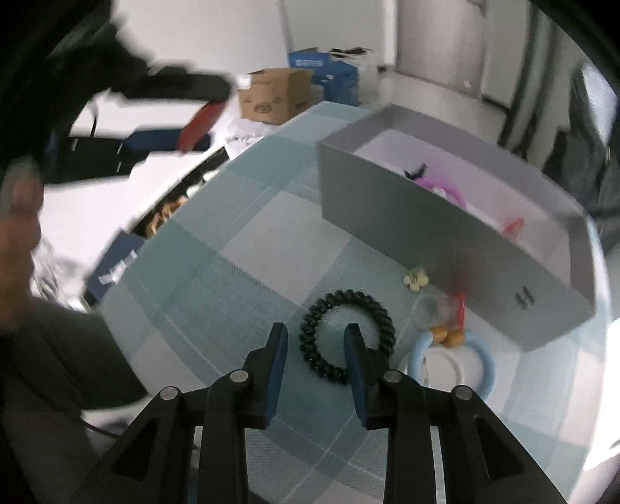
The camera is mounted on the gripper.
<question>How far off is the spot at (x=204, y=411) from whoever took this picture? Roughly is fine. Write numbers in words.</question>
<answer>six centimetres</answer>
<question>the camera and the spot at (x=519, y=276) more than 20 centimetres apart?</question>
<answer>no</answer>
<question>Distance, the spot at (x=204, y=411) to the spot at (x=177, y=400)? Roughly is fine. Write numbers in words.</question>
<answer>one centimetre</answer>
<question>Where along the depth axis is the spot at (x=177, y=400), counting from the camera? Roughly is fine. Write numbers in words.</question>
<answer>six centimetres</answer>
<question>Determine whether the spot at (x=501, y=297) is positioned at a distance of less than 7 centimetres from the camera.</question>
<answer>no</answer>
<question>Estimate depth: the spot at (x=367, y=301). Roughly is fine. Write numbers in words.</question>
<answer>thirteen centimetres</answer>
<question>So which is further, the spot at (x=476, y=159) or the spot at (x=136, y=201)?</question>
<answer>the spot at (x=136, y=201)</answer>
